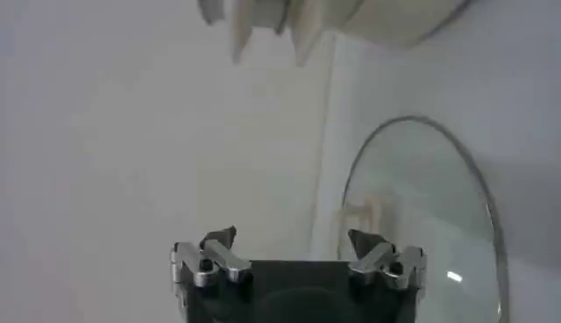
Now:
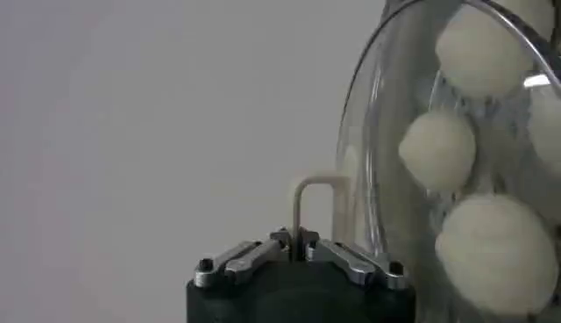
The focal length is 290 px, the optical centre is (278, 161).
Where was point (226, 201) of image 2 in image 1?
[119, 63]
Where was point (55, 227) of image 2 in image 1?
out of view
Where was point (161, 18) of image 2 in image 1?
out of view
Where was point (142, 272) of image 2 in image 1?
[28, 137]
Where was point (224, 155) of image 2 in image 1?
[117, 14]
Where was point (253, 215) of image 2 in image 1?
[147, 79]
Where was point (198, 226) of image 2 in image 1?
[90, 88]
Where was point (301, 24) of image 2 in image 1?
out of view
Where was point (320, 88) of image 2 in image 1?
out of view
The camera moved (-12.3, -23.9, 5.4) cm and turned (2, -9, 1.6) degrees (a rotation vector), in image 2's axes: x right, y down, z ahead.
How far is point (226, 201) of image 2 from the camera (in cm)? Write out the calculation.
Same point in image 1: (119, 63)
Lens distortion: small
Corrected for the turn = (119, 63) rotated by (-2, 9, -1.6) degrees = (173, 84)
Disparity in y = 84 − 201 = -117 px
Pixels from centre = 84 − 161 = -77 px
Depth = (focal length × move down − pixels from centre × move ahead) ÷ disparity = (290 × (-23.9) − (-77) × 5.4) ÷ (-117) = (-6931 − (-415.8)) ÷ (-117) = -6515.2 ÷ (-117) = 55.7 cm
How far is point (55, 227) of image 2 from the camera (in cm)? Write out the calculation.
Same point in image 1: out of view, so can't triangulate
Depth ≈ 57.5 cm
